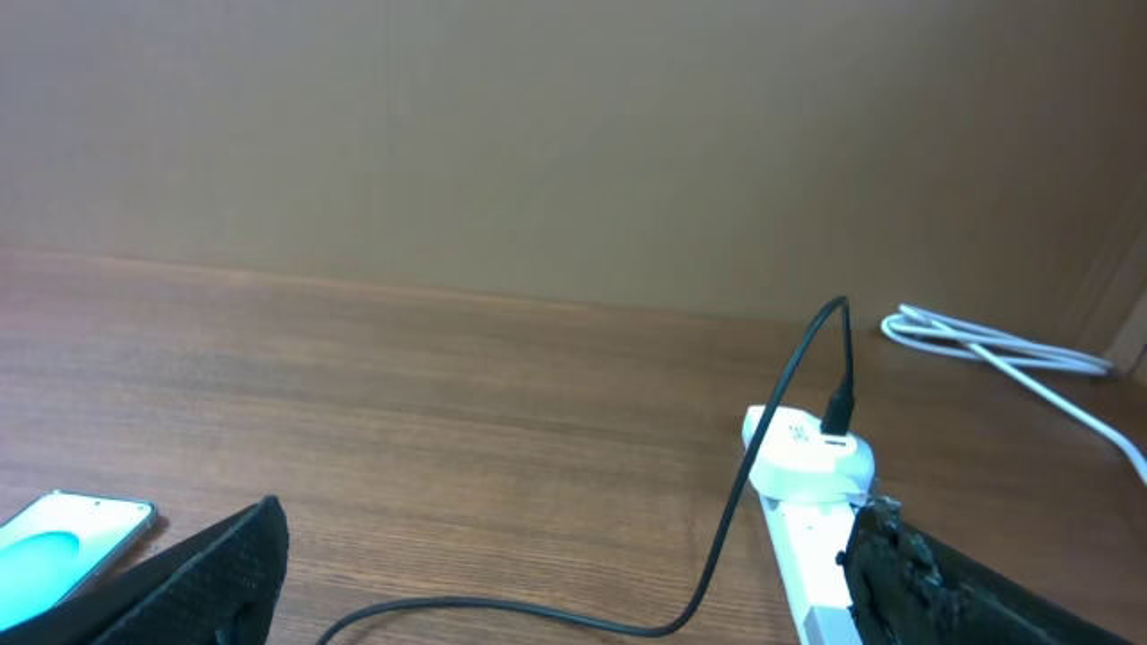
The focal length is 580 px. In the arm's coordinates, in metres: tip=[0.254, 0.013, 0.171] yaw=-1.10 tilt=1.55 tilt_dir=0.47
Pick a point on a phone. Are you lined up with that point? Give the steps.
Phone: at (74, 531)
Going straight down, the gripper lands: below the picture
Gap right in the picture ≈ -0.244 m
Gap up in the picture ≈ 0.152 m
Picture right, in the arm's axes = (cos(yaw), sin(yaw)) = (cos(-1.10), sin(-1.10)) = (0.454, -0.891)
Picture up, in the arm's axes = (-sin(yaw), cos(yaw)) = (0.891, 0.454)
Move = gap right * picture right + gap up * picture up = -0.244 * (0.454, -0.891) + 0.152 * (0.891, 0.454) = (0.025, 0.286) m
New position = tip + move = (0.254, 0.013) + (0.025, 0.286) = (0.279, 0.299) m
Length of the move = sqrt(0.025^2 + 0.286^2) = 0.287 m
Lined up (within 0.02 m)? 0.287 >= 0.02, so no
